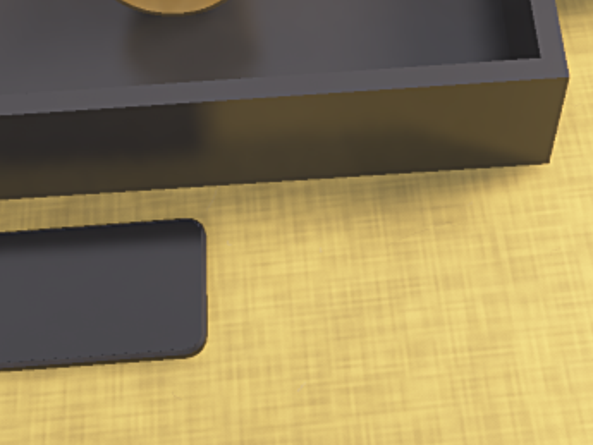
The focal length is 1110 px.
[INFO] the phone at pixel (x=54, y=298) depth from viewpoint: 20.4 inches.
[INFO] point (x=36, y=7) → the phone at pixel (x=54, y=298) length: 7.0 inches.
[INFO] point (x=36, y=7)/point (x=157, y=311) farther from lens: Point (x=36, y=7).
[INFO] range to point (x=160, y=243): 20.8 inches.
[INFO] viewer distance to point (x=239, y=231): 21.1 inches.
[INFO] point (x=444, y=31) z distance from camera: 22.8 inches.
[INFO] point (x=437, y=9) distance from lens: 23.1 inches.
